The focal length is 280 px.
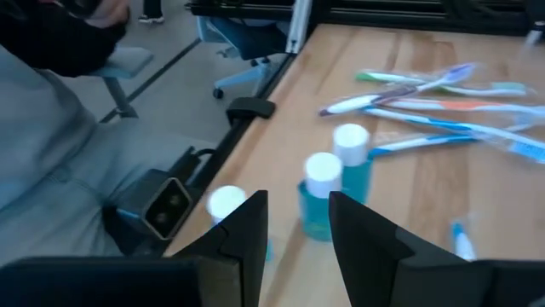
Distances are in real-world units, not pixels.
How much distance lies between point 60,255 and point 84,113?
337 millimetres

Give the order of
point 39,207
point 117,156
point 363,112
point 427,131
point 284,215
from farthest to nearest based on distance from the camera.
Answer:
1. point 117,156
2. point 39,207
3. point 363,112
4. point 427,131
5. point 284,215

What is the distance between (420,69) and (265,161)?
0.831ft

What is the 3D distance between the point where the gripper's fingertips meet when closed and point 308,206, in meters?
0.091

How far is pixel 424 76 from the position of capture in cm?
33.8

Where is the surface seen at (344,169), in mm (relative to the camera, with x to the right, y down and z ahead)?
(50, 10, 192)

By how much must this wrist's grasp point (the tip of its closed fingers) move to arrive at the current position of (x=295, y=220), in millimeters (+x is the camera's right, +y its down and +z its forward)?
(10, 40, 137)

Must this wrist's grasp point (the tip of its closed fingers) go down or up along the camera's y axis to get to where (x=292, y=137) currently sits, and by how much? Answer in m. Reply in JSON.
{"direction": "up", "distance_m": 0.038}

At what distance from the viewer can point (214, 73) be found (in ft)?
6.586

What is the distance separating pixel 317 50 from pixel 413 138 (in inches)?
8.89

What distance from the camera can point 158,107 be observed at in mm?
1811

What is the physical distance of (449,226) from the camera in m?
0.226

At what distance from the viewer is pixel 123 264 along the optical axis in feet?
0.114

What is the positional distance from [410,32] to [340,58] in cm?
13.3

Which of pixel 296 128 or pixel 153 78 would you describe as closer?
pixel 296 128

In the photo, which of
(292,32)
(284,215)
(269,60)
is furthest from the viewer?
(269,60)

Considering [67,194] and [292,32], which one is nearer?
[292,32]

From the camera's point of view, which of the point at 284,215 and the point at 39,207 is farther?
the point at 39,207

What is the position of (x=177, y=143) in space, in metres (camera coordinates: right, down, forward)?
(-0.228, -0.026, 0.660)

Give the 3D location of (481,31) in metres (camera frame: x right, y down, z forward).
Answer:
(0.312, -0.183, 0.407)

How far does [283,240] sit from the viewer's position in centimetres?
23.5

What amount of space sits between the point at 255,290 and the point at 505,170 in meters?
0.283

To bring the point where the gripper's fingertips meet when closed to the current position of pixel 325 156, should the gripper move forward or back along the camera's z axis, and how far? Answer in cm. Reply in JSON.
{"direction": "forward", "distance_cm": 6.5}

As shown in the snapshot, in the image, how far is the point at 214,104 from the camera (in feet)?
5.803

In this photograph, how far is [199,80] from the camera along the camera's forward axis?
197.2 centimetres

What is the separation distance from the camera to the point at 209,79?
1.965 m

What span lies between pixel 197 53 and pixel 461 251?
2.361m
